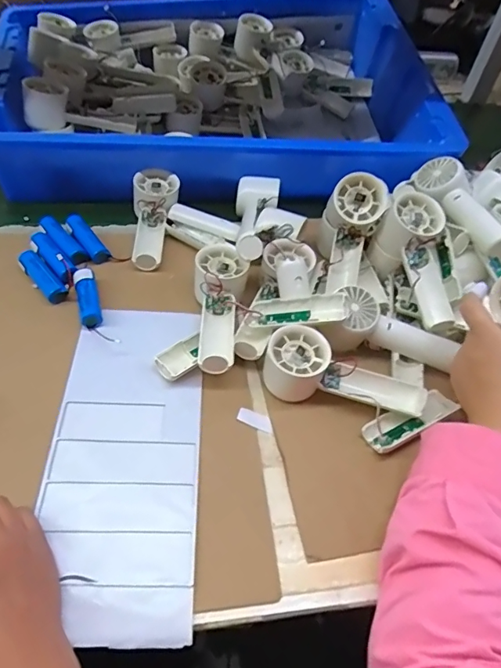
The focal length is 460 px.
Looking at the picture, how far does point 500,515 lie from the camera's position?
1.113ft

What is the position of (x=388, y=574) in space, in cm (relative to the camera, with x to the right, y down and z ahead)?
(9.8, 17.2, 34.4)

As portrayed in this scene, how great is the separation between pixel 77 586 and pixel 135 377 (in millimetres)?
178

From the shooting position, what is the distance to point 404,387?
17.83 inches

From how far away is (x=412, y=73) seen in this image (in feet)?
2.27

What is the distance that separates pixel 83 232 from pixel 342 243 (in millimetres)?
314

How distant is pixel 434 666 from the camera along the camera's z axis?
290 millimetres

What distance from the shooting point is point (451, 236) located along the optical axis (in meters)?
0.51

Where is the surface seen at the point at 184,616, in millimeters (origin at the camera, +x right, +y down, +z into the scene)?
(-48, 201, 338)

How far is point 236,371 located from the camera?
1.545ft

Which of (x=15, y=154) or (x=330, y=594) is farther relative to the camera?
(x=15, y=154)

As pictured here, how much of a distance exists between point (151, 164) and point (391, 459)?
1.461 ft

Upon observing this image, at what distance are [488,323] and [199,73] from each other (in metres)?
0.58

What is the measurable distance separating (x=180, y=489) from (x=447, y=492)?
0.21m

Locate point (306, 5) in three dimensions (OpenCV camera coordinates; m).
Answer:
(0.097, -0.568, 0.771)

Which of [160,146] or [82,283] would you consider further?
[160,146]

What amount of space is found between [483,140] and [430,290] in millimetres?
735

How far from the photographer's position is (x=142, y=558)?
356 millimetres

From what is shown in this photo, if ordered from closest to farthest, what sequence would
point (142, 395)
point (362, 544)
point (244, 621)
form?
point (244, 621) → point (362, 544) → point (142, 395)

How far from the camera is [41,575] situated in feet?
1.00

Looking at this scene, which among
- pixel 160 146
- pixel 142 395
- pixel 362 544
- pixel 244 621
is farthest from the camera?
pixel 160 146

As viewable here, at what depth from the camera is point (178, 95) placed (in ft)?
2.28

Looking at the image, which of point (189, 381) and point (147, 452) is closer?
point (147, 452)
